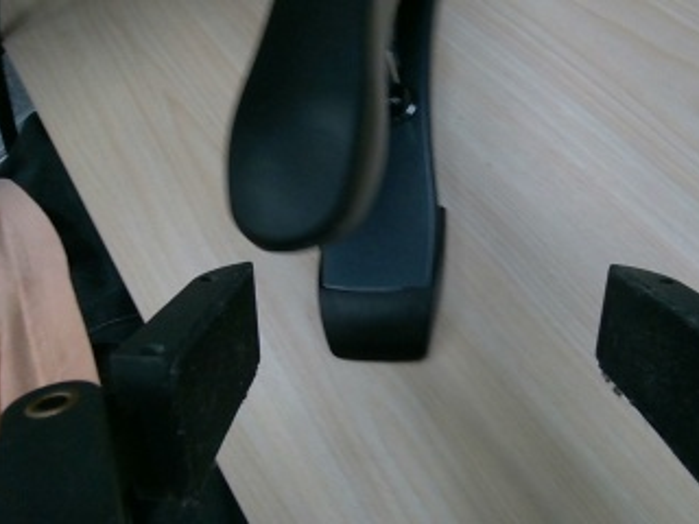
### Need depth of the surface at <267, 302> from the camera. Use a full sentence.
The estimated depth of the surface at <267, 302> from the camera is 208 millimetres.

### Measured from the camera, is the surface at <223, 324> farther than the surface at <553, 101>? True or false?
False

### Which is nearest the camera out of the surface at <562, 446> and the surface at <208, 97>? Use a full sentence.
Checking the surface at <562, 446> against the surface at <208, 97>, the one with less depth is the surface at <562, 446>.

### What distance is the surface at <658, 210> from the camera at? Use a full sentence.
From the lens, the surface at <658, 210> is about 174 millimetres away.

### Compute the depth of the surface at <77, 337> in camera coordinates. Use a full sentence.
The surface at <77, 337> appears at a camera distance of 228 millimetres.

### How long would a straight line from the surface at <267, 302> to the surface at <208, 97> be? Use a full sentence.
The real-world distance between the surface at <267, 302> and the surface at <208, 97> is approximately 121 millimetres.

